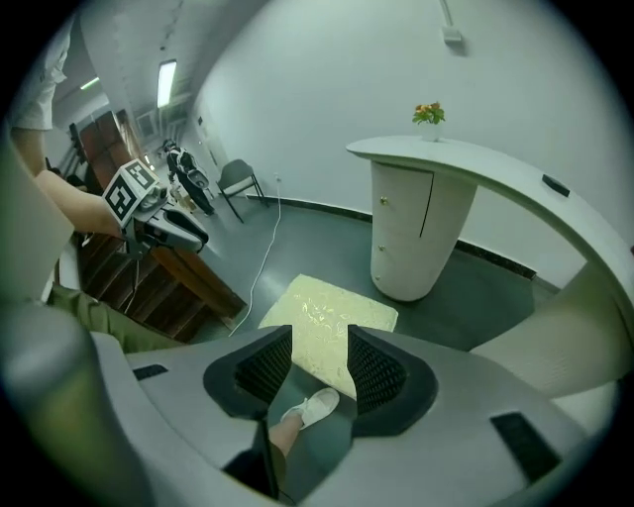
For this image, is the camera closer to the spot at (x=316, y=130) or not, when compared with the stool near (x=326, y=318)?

no

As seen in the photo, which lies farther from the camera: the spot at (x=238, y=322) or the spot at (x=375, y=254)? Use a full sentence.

Depth comparison of the spot at (x=238, y=322) and the spot at (x=375, y=254): the farther is the spot at (x=238, y=322).

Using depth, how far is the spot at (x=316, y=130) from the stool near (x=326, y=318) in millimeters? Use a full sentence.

The real-world distance between the spot at (x=316, y=130) and the stool near (x=326, y=318) is approximately 1409 mm.

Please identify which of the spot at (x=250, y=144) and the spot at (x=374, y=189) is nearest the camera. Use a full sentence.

Measured from the camera, the closer of the spot at (x=250, y=144) and the spot at (x=374, y=189) is the spot at (x=374, y=189).

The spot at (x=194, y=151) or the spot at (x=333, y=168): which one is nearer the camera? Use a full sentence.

Of the spot at (x=194, y=151) and the spot at (x=333, y=168), the lower depth value goes to the spot at (x=333, y=168).

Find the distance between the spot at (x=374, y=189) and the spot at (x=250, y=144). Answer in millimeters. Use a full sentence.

The Euclidean distance from the spot at (x=374, y=189) to the spot at (x=250, y=144) measures 2061 mm.

